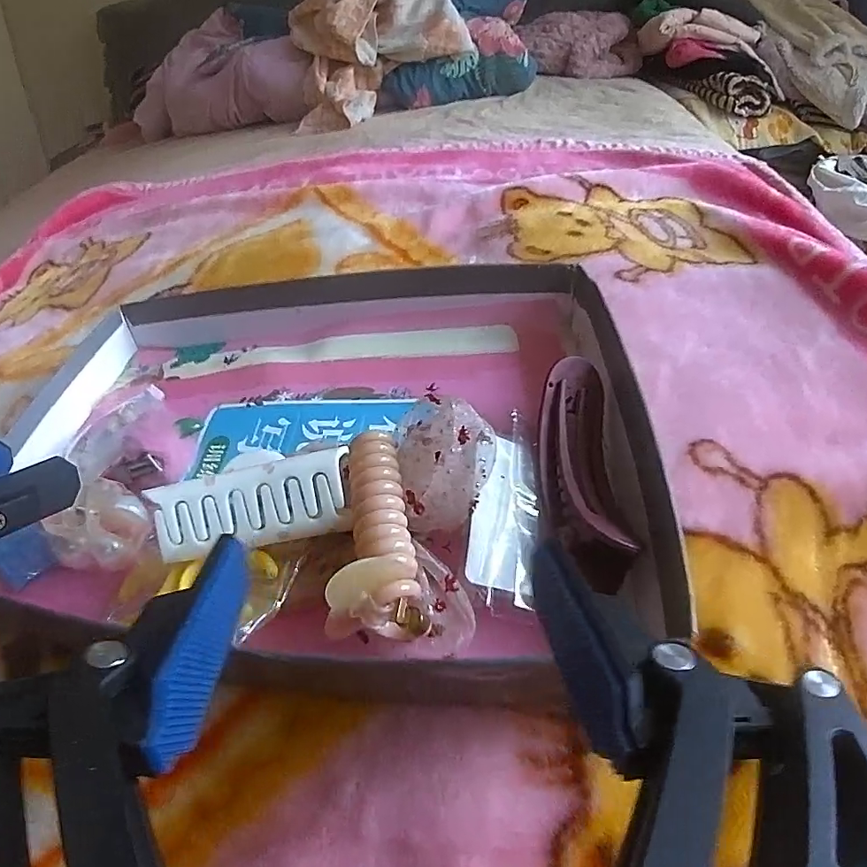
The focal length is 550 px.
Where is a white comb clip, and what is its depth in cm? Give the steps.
Pixel: (293, 499)
Endpoints: (245, 469), (260, 545)
Size in pixels = sqrt((260 - 245)**2 + (545 - 469)**2) = 77 px
Real size ~ 2.6 cm
Distance = focal length * real size / size in pixels = 550 * 2.6 / 77 = 18.6 cm
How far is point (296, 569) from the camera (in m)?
0.176
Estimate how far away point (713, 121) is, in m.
1.055
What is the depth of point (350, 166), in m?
0.618
